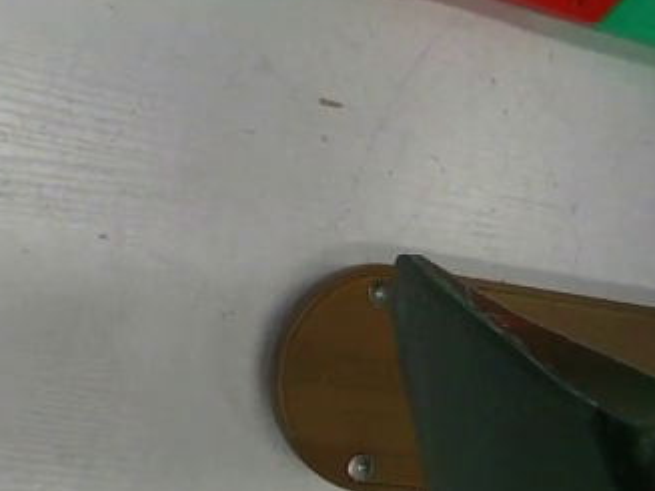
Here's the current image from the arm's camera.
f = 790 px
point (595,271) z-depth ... 44.1 centimeters.
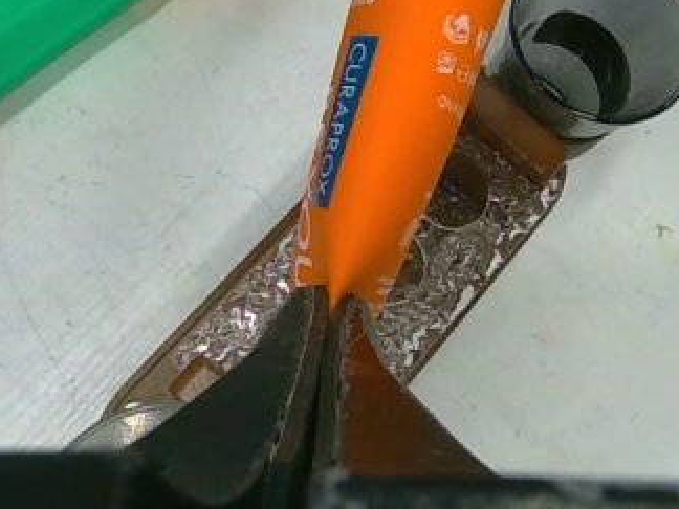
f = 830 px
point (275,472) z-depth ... 7.3 centimeters.
